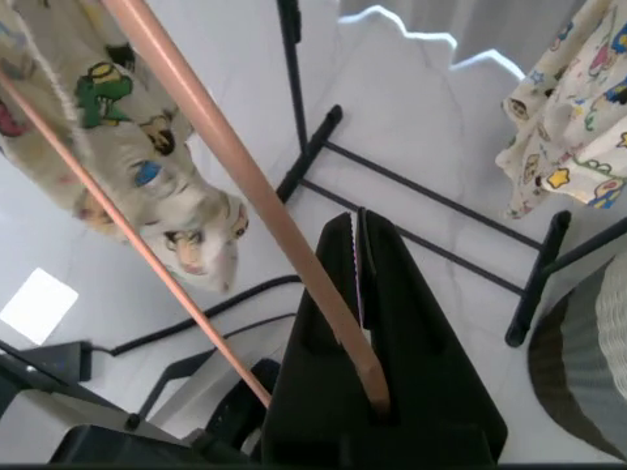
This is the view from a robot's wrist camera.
Query: How far off is the point at (606,299) from the point at (497,304) in centimetres? Answer in a sentence.
Result: The real-world distance between the point at (497,304) and the point at (606,299) is approximately 37.3 centimetres.
Query: How far off is the point at (68,299) from the point at (601,423) in centimetres? Answer in a sentence.
Result: The real-world distance between the point at (601,423) and the point at (68,299) is approximately 129.4 centimetres.
Query: How far off is the point at (51,236) from the point at (248,333) in centimetres? Answer in a sentence.
Result: The real-world distance between the point at (248,333) and the point at (51,236) is approximately 74.7 centimetres.
Query: Compute the depth of the point at (497,304) in camera coordinates. Give it in centimetres. Answer in a sentence.
Result: From where the picture was taken, the point at (497,304) is about 110.6 centimetres away.
Query: Find the distance between the point at (68,299) and the camera. Give it in centimetres. Answer in a sentence.
Result: In this image, the depth of the point at (68,299) is roughly 115.5 centimetres.
Query: Which is nearer to us in this shot, the point at (51,236) or the point at (606,299)? Answer in a sentence.
Result: Of the point at (51,236) and the point at (606,299), the shallower in depth is the point at (606,299).
